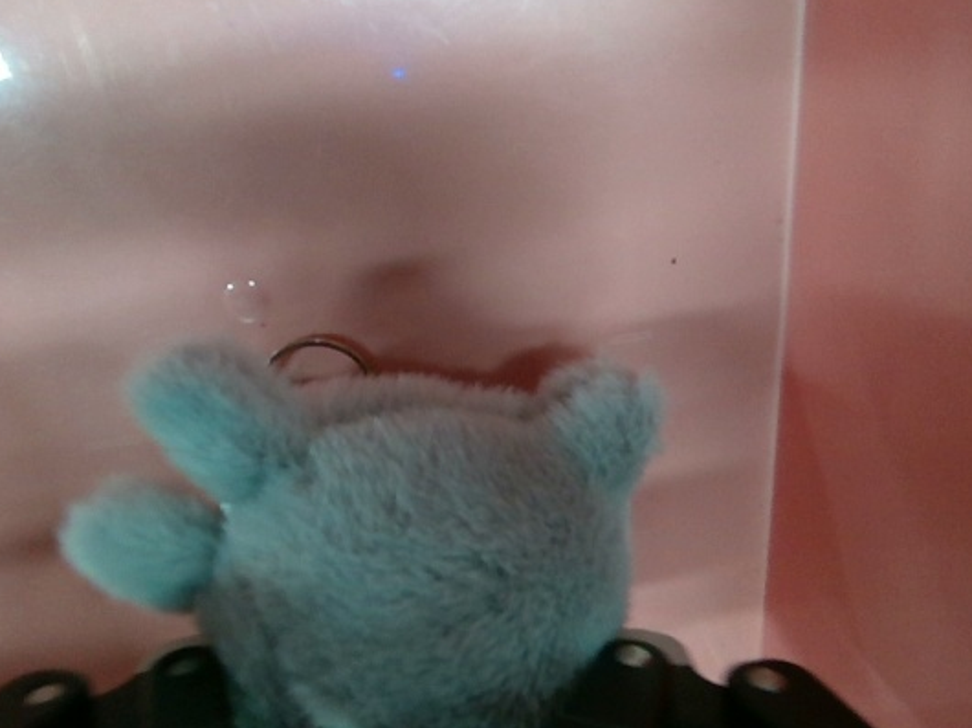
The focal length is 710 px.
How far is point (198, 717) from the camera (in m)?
0.094
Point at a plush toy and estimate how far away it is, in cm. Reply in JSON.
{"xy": [402, 567], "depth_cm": 10.0}
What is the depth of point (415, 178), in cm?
13.2
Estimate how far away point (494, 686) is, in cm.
9.8
